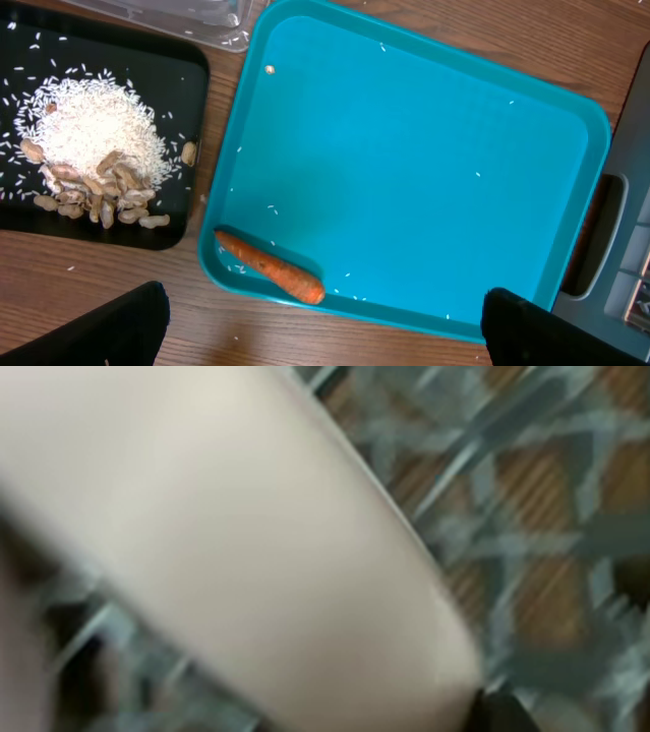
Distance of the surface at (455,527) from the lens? The range from the camera to the surface at (455,527) is 10 in.
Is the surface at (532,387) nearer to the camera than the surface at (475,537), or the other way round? Between the surface at (532,387) and the surface at (475,537), the nearer to the camera turns out to be the surface at (532,387).
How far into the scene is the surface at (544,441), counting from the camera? The surface at (544,441) is at a depth of 11 in.
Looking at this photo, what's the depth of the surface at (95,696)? Looking through the camera, the surface at (95,696) is about 10 in away.
